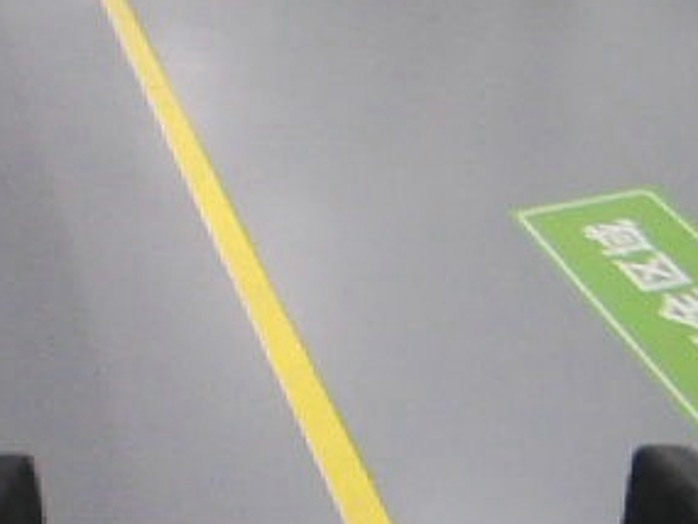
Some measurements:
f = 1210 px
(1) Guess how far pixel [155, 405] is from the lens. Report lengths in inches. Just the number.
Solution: 65.0
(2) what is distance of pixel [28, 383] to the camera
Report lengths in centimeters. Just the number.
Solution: 169.2
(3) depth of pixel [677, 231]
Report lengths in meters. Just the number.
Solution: 2.040
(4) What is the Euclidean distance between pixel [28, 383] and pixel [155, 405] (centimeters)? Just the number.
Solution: 19.0
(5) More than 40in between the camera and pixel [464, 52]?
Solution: yep
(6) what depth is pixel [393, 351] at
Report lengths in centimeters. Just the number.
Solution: 175.3
